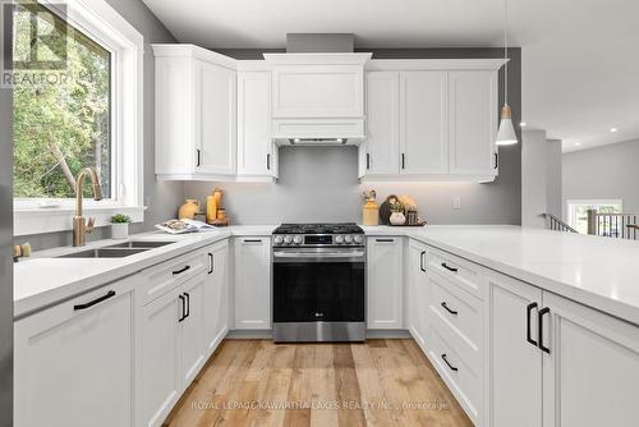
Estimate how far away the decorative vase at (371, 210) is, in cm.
355.5
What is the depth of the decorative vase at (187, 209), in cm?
346.9
